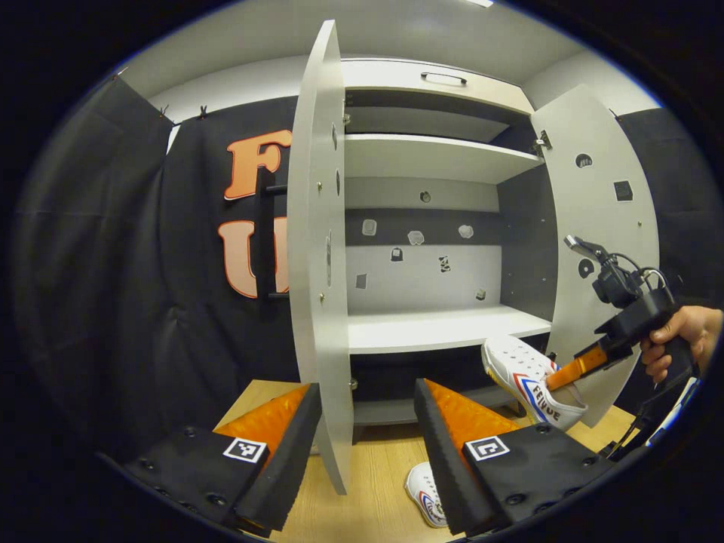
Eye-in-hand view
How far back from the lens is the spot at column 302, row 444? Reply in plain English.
Relative to the camera, the spot at column 302, row 444 sits at a depth of 8.9 centimeters.

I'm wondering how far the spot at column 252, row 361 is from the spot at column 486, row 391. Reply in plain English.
Straight-line distance, the spot at column 486, row 391 to the spot at column 252, row 361: 85.0 centimeters.

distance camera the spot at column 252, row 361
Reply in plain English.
The spot at column 252, row 361 lies at roughly 84.8 centimeters from the camera.

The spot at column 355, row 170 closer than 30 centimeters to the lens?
No.

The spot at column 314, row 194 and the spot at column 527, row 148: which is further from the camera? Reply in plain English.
Out of the spot at column 314, row 194 and the spot at column 527, row 148, the one further from the camera is the spot at column 527, row 148.

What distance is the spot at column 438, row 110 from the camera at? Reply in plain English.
The spot at column 438, row 110 appears at a camera distance of 47.6 centimeters.

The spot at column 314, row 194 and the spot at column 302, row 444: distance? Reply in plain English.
The distance of the spot at column 314, row 194 from the spot at column 302, row 444 is about 17.9 centimeters.

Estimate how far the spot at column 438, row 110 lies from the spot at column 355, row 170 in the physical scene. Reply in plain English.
The Euclidean distance from the spot at column 355, row 170 to the spot at column 438, row 110 measures 30.1 centimeters.

